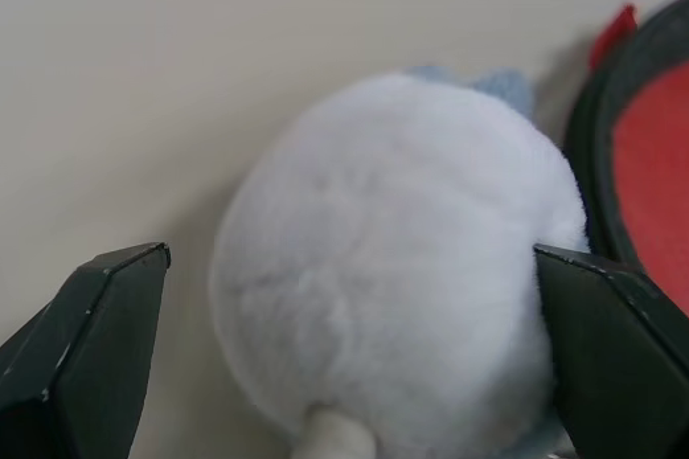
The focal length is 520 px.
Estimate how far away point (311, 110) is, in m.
0.104
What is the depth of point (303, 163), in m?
0.094
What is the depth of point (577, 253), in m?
0.088
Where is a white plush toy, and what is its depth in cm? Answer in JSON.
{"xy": [397, 294], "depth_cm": 7.9}
